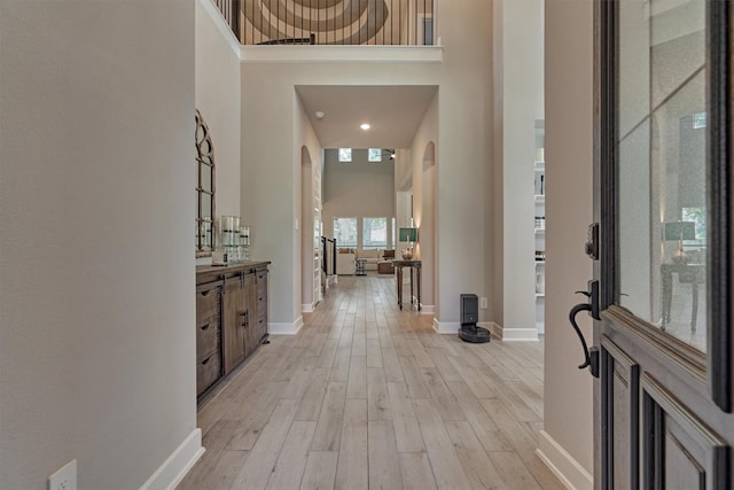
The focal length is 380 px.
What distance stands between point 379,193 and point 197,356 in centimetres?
1350

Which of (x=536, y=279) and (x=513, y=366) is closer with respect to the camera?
(x=513, y=366)

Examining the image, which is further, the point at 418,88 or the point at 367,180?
the point at 367,180

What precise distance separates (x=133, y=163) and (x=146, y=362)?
2.33 feet

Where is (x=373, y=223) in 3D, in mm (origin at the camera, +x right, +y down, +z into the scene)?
(259, -896, 15656)

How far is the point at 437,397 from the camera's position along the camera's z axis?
2.50 meters

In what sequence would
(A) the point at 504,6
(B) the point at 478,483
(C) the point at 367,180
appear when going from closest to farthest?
(B) the point at 478,483 → (A) the point at 504,6 → (C) the point at 367,180

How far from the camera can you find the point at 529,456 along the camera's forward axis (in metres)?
1.80

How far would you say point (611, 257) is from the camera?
0.79 meters

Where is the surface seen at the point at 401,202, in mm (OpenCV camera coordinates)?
(1068, -1295, 11617)

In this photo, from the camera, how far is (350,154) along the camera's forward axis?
15.4 meters

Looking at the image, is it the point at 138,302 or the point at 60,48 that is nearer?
the point at 60,48

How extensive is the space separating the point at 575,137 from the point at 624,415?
1197 mm

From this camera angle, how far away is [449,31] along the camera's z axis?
4.29 meters

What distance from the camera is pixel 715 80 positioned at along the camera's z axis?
42 centimetres

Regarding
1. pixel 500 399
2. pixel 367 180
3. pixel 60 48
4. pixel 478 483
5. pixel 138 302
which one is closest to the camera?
pixel 60 48

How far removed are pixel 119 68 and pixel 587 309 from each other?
5.10 ft

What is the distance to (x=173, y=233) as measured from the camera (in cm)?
159

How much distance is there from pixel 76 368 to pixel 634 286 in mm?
1373

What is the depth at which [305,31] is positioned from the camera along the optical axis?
7258mm

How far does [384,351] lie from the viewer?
3.59 metres

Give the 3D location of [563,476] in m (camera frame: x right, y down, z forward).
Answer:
(0.82, 0.97, 1.59)

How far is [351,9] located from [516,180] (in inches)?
193
